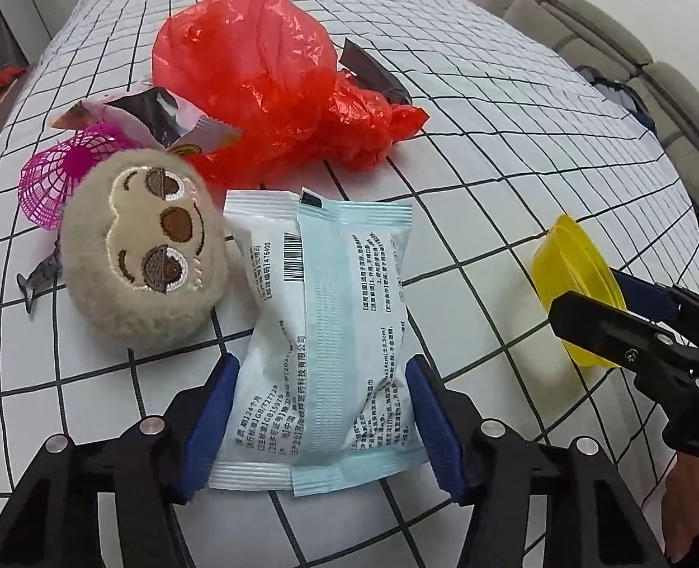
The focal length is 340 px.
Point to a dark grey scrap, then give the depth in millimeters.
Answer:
[371, 69], 204 millimeters

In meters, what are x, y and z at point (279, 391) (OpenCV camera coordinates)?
(-0.021, 0.032, 0.099)

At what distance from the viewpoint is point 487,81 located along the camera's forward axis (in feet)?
0.969

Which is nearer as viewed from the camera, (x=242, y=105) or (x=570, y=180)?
(x=242, y=105)

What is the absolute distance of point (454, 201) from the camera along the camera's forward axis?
0.188 m

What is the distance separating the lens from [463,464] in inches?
2.69

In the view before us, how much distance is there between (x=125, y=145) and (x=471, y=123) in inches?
9.41

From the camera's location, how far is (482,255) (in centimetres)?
17.2

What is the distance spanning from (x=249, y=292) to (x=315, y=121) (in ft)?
0.257

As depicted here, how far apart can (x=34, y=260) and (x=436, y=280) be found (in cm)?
20.7

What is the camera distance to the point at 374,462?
104 millimetres

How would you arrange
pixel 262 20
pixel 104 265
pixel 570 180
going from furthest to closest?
1. pixel 570 180
2. pixel 262 20
3. pixel 104 265

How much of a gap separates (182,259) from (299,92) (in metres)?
0.082

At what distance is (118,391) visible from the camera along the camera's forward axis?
0.351ft

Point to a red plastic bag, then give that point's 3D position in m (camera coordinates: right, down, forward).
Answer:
(266,71), at (-0.033, -0.088, 0.119)

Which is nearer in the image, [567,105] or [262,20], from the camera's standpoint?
[262,20]

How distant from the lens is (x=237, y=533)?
9.3 cm

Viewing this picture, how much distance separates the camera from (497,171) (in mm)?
212

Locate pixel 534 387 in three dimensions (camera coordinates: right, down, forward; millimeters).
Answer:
(89, 50, 141)

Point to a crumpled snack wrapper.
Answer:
[156,114]

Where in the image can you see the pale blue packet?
(322, 323)
